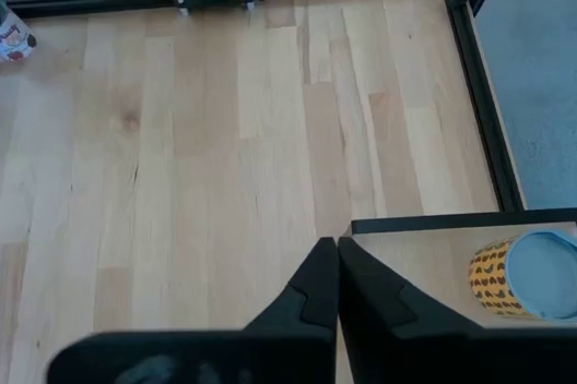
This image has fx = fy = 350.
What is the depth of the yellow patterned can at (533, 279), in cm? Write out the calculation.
Physical size ≈ 5.9 cm
Edges: (533, 231), (533, 318)
Size in pixels = 318 - 231 = 87 px
Distance from the camera = focal length · physical size / size in pixels = 350 · 5.9 / 87 = 23.7 cm
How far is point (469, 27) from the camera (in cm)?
53.5
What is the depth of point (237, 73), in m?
0.53
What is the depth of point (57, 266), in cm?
44.9
